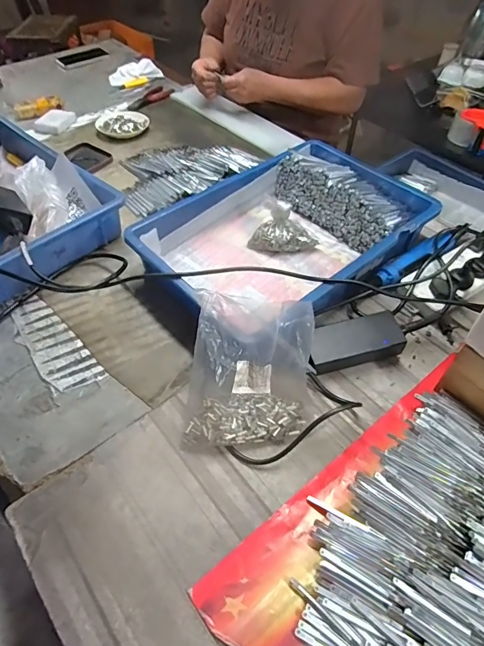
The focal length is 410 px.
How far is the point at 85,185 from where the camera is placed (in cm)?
72.4

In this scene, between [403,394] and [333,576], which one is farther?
[403,394]

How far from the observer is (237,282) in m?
0.64

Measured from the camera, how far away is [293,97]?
3.123ft

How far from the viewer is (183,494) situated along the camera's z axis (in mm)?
454

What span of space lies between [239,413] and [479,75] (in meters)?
1.37

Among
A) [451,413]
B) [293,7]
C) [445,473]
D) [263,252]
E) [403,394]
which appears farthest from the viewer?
[293,7]

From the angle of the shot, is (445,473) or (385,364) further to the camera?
(385,364)

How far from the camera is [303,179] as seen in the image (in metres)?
0.72

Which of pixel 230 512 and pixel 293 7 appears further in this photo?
pixel 293 7

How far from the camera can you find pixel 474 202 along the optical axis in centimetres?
99.0

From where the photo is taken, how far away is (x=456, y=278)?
0.60 metres

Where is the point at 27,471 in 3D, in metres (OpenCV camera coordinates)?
(-0.241, 0.166, 0.464)

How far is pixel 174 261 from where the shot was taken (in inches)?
26.52

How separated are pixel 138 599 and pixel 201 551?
0.07m

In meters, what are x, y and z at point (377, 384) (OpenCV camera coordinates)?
(0.178, 0.082, 0.545)

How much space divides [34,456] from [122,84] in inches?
39.27

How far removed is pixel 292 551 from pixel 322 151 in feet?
2.19

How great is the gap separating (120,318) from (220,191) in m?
0.27

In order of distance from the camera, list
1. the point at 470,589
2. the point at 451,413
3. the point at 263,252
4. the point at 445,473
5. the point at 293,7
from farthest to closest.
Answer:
the point at 293,7
the point at 263,252
the point at 451,413
the point at 445,473
the point at 470,589

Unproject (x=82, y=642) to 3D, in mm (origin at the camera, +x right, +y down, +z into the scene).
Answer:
(-141, 284, 368)

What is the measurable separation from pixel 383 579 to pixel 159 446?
0.27m

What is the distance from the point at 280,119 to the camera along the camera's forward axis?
3.281 feet
